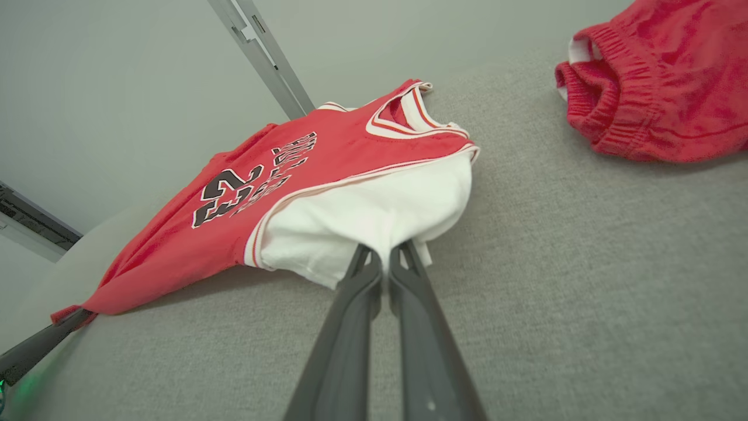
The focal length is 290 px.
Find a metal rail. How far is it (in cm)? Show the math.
Pixel: (257, 53)
Opposite edges: (249, 61), (277, 43)
Size in pixels = √((277 - 249)² + (61 - 43)²) = 33 px
Actual size ≈ 7.7 cm
Distance from the camera = focal length × actual size / size in pixels = 290 × 7.7 / 33 = 67.7 cm
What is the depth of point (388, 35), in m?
0.607
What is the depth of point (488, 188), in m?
0.193
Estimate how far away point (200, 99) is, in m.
0.710
